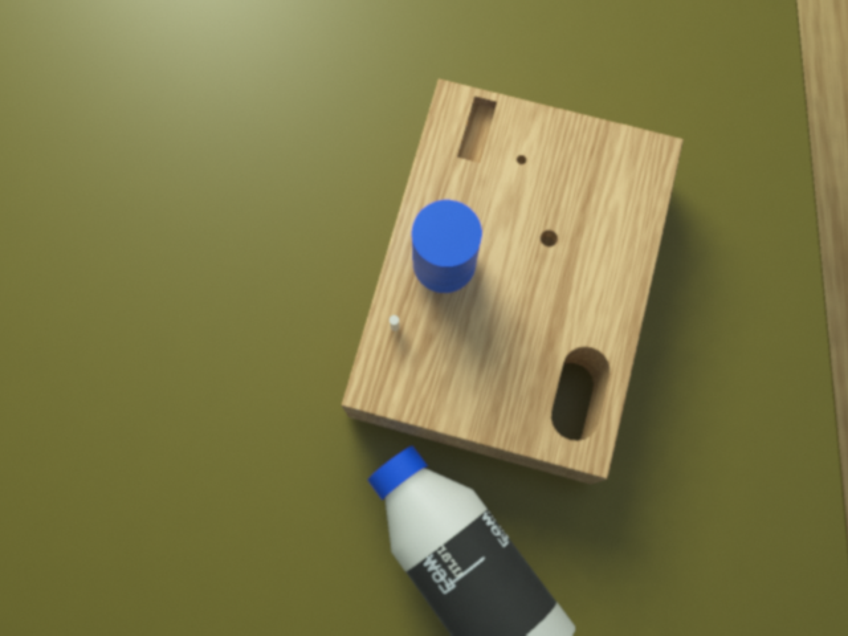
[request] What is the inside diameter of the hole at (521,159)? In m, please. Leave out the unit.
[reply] 0.006
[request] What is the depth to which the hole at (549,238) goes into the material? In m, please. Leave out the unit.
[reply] 0.011
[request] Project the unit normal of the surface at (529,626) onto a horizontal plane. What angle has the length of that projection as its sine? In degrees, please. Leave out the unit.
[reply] 16
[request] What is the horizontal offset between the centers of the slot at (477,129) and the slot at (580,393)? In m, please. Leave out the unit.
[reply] 0.157
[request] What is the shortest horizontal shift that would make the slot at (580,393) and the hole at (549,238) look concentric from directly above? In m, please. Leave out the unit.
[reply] 0.085
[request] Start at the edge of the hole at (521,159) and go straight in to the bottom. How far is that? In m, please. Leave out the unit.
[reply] 0.008
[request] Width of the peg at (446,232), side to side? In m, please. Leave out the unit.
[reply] 0.034
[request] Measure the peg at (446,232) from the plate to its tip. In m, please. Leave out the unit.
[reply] 0.049
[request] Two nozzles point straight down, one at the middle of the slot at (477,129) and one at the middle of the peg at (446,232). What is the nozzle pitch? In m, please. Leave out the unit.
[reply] 0.080
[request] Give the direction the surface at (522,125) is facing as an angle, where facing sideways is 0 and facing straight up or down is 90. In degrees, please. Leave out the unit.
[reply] 90
